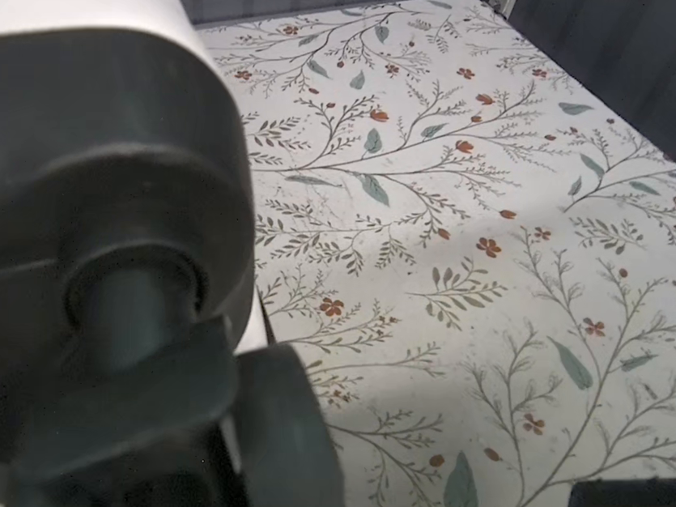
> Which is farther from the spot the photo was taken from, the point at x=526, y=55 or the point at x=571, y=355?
The point at x=526, y=55 is farther.
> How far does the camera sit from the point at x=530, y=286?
That's 392 millimeters.
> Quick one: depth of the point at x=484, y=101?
It's roughly 526 millimeters from the lens.
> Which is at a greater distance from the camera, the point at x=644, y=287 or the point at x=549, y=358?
The point at x=644, y=287 is deeper.
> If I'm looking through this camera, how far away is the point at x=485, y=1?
It's 723 millimeters away.
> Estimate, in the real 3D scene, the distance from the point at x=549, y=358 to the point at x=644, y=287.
Roughly 102 millimeters.
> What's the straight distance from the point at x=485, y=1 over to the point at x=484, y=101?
roughly 260 millimeters
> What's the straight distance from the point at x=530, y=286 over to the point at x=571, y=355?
Best guess: 51 millimeters.
